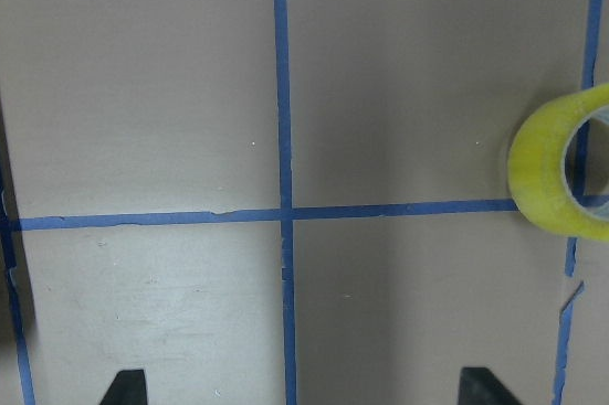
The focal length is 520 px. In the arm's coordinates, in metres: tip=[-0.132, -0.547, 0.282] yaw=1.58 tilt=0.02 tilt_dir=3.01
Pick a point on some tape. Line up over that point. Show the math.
Tape: at (555, 174)
Going straight down, the gripper lands at: (285, 238)
Error right in the picture ≈ 0.187 m
Error up in the picture ≈ 0.052 m
Picture right, in the arm's axes = (cos(yaw), sin(yaw)) = (cos(1.58), sin(1.58)) = (-0.009, 1.000)
Picture up, in the arm's axes = (-sin(yaw), cos(yaw)) = (-1.000, -0.009)
Move = error right × picture right + error up × picture up = 0.187 × (-0.009, 1.000) + 0.052 × (-1.000, -0.009) = (-0.054, 0.187) m
Goal = tip + move = (-0.132, -0.547) + (-0.054, 0.187) = (-0.186, -0.360) m
Distance to move = √((-0.054)² + 0.187²) = 0.195 m
Lined up before the move (within 0.02 m)? 0.195 ≥ 0.02, so no
